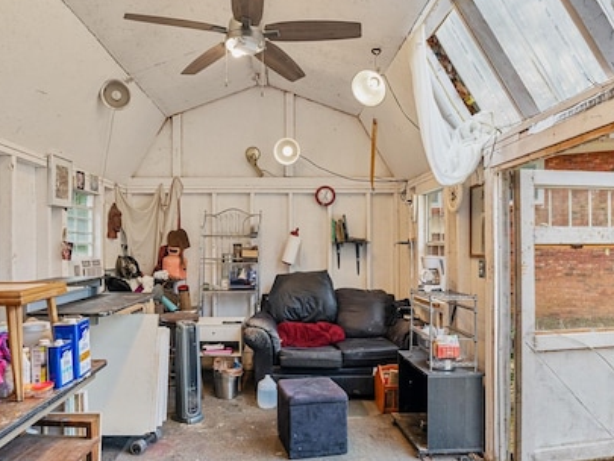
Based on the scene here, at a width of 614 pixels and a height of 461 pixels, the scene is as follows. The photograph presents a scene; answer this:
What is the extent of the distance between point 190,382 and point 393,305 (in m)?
2.26

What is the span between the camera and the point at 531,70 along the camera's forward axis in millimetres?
2550

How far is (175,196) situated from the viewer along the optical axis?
4961mm

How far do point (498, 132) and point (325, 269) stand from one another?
273cm

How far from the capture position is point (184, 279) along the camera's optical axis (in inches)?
194

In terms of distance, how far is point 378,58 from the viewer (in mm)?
3463

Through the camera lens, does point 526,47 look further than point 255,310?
No

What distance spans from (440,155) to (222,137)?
118 inches

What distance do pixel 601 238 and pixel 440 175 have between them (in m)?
1.20

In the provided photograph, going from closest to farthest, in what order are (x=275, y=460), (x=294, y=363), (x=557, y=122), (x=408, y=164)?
(x=557, y=122)
(x=275, y=460)
(x=294, y=363)
(x=408, y=164)

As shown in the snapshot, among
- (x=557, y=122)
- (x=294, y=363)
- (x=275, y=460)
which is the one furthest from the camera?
(x=294, y=363)

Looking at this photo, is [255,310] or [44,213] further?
[255,310]

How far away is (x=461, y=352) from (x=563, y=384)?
2.15ft

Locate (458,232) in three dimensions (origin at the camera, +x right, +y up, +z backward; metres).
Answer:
(1.17, -0.03, -3.54)

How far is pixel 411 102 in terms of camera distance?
3589 millimetres

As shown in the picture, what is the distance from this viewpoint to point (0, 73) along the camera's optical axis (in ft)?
7.87

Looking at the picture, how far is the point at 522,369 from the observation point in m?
2.90

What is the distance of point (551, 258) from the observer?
3026mm

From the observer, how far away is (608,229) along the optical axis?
10.2 feet

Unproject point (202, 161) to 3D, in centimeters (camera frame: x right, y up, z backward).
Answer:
(-123, 79, -514)

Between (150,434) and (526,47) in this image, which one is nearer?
(526,47)

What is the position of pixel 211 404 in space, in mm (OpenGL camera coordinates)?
(-862, -1557, -3837)

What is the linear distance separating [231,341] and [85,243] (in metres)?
1.74
